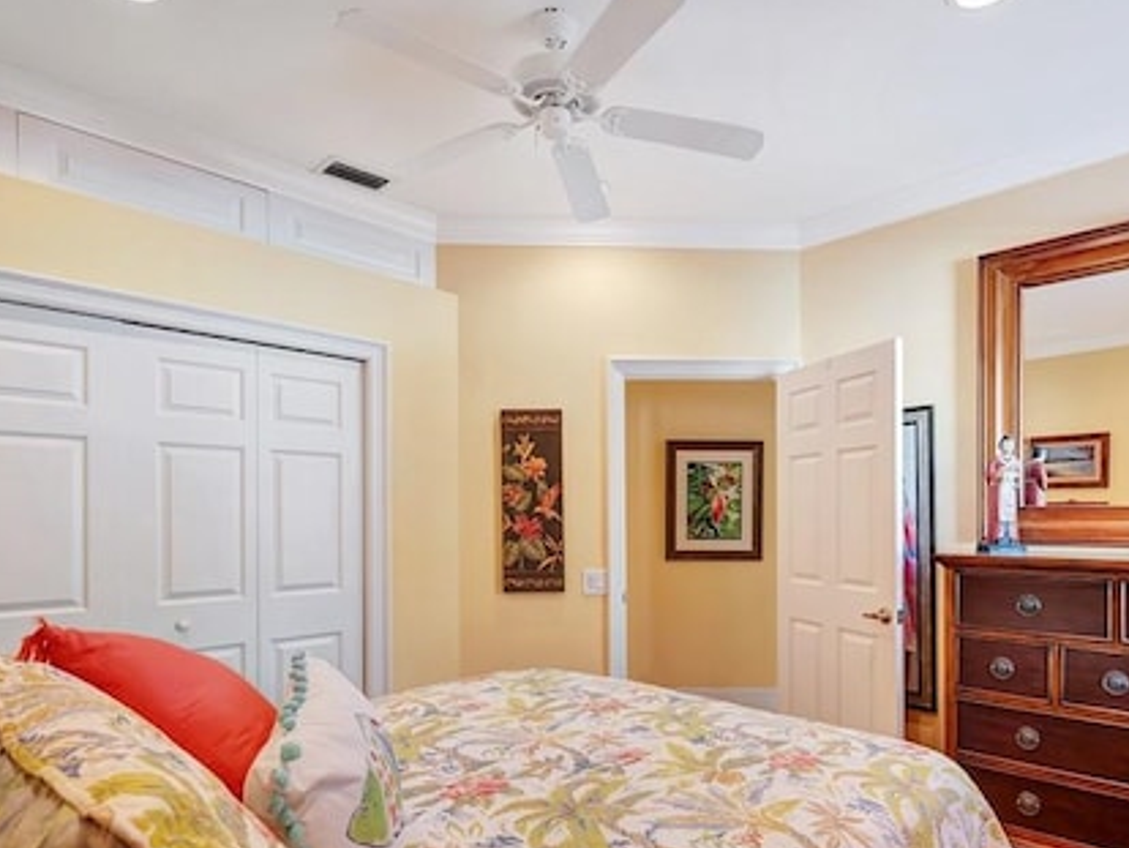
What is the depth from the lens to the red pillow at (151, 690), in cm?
108.2
